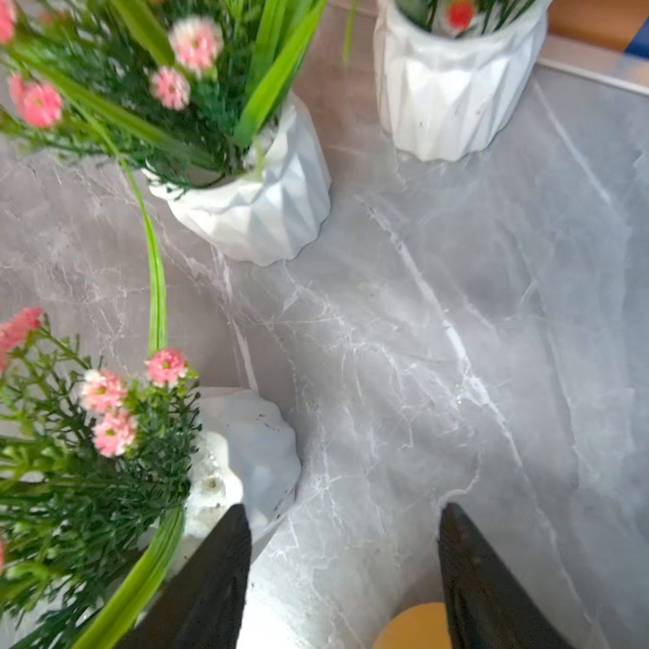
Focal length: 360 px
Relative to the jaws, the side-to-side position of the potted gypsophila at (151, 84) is 63 mm left.
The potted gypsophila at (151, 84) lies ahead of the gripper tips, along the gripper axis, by 72 mm.
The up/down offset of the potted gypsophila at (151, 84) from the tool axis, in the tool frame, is 98 mm up.
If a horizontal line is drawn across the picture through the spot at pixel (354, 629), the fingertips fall above it.
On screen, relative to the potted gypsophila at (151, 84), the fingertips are lower.
